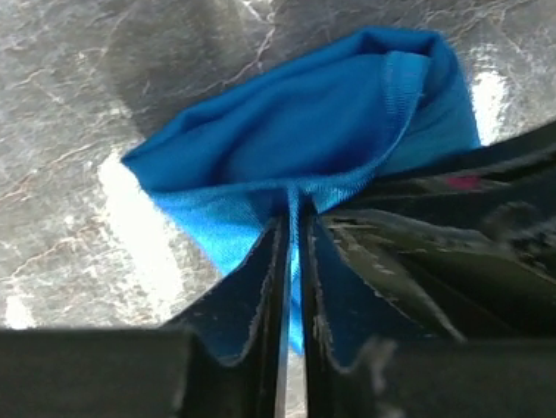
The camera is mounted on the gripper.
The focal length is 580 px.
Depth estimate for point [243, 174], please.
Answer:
13.7 centimeters
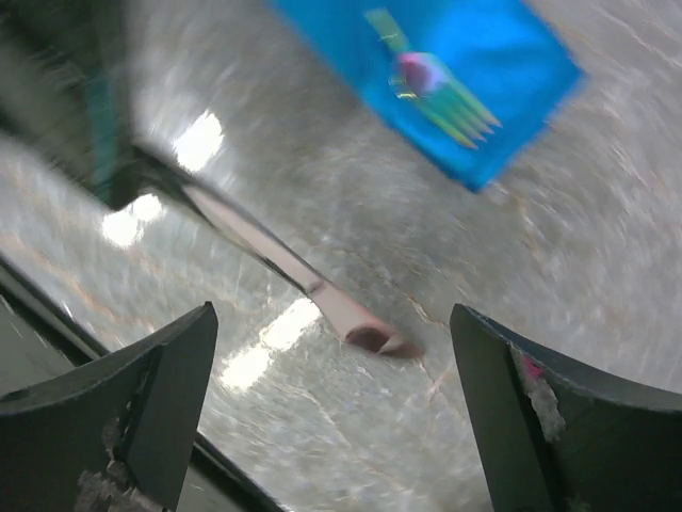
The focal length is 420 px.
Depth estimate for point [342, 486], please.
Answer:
28.9 centimeters
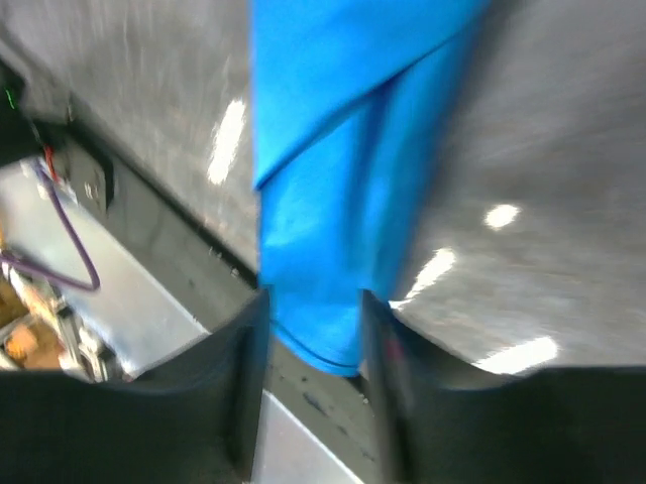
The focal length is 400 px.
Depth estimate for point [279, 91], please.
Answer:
14.7 centimeters
